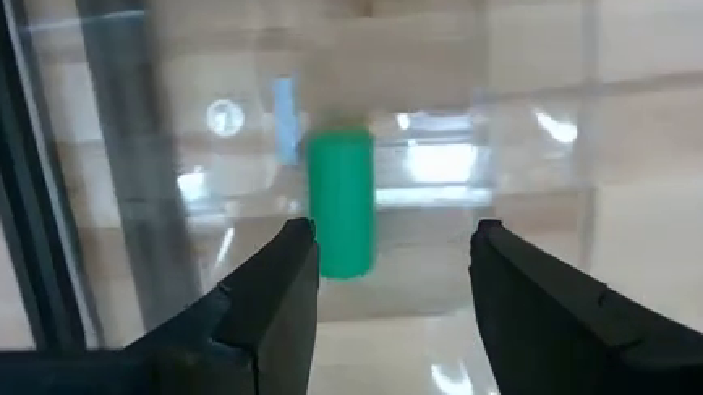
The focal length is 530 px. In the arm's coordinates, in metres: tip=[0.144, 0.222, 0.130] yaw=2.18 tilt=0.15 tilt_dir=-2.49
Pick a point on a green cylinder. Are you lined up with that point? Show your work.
Green cylinder: pixel (340, 175)
Going straight down, the gripper lands at: (375, 142)
Offset right in the picture: about -0.015 m
Offset up in the picture: about -0.011 m
Picture right, in the arm's axes = (cos(yaw), sin(yaw)) = (cos(2.18), sin(2.18)) = (-0.572, 0.820)
Picture up, in the arm's axes = (-sin(yaw), cos(yaw)) = (-0.820, -0.572)
Move = offset right * picture right + offset up * picture up = -0.015 * (-0.572, 0.820) + (-0.011) * (-0.820, -0.572) = (0.018, -0.006) m
Goal = tip + move = (0.144, 0.222) + (0.018, -0.006) = (0.162, 0.216) m
Length of the move = sqrt(0.018^2 + (-0.006)^2) = 0.019 m
Lined up (within 0.02 m)? 0.019 < 0.02, so yes
